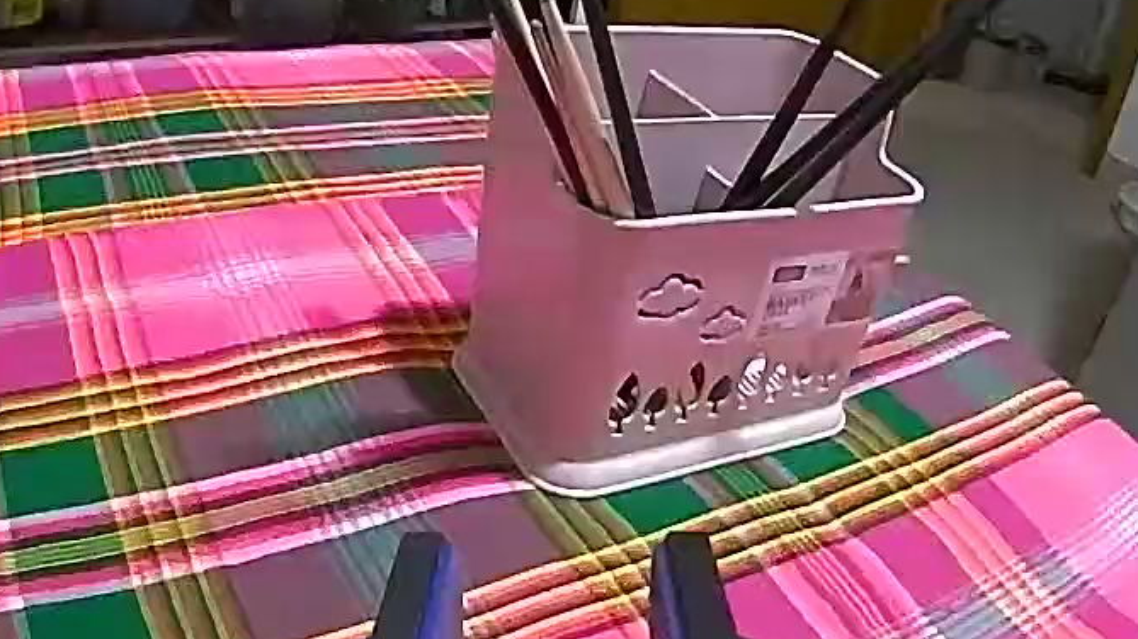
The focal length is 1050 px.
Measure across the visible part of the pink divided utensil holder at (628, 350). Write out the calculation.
Actual size: about 18.1 cm
Opposite edges: (662, 478), (722, 29)
Size in pixels = sqrt((722 - 662)^2 + (478 - 29)^2) = 453 px
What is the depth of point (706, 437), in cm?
39.5
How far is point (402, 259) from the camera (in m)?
0.48
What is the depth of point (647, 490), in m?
0.38
